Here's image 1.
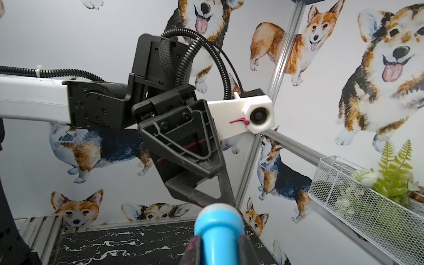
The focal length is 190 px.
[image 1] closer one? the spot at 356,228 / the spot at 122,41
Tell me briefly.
the spot at 356,228

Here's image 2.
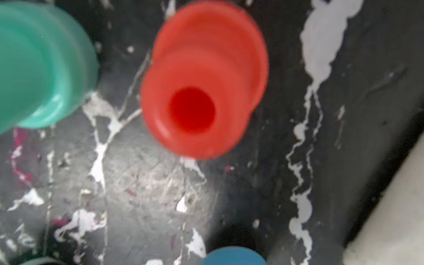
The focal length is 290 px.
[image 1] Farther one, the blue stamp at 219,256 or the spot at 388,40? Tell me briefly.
The spot at 388,40 lies farther out.

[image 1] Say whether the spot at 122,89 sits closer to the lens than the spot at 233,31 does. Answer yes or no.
yes

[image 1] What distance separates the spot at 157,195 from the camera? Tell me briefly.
80.5 cm from the camera.

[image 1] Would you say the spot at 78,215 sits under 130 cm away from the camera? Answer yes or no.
yes

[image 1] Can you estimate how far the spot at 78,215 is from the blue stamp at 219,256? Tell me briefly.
My estimate is 82.9 cm.

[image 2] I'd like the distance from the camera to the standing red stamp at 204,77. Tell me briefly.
Maybe 4.5 cm.

